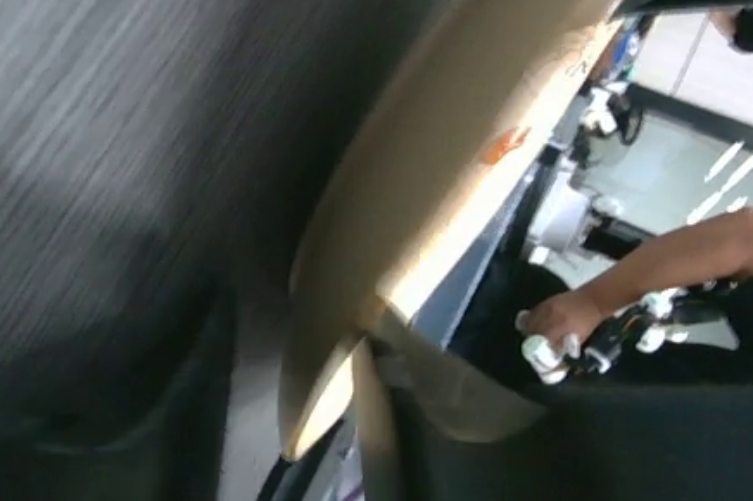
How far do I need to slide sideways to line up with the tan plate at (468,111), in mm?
right 31
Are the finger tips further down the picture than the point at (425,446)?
no
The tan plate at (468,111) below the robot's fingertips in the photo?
no
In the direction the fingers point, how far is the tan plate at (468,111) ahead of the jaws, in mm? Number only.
8
